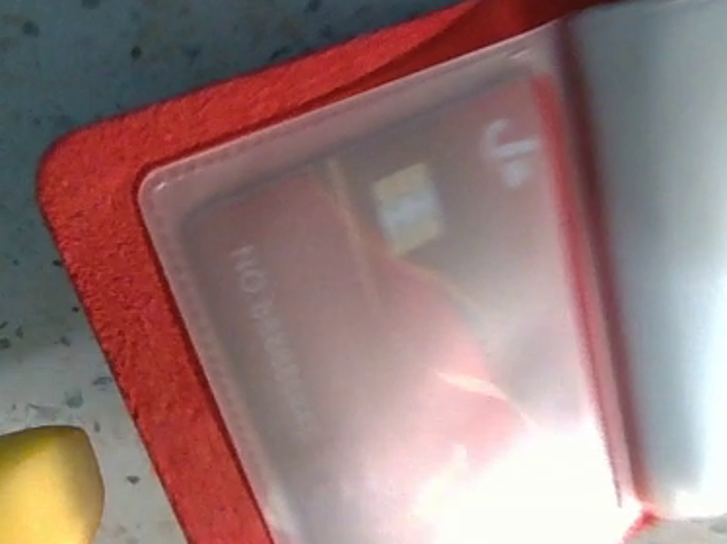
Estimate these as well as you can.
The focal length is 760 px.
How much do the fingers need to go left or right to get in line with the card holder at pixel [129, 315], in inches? 1.5 inches to the left
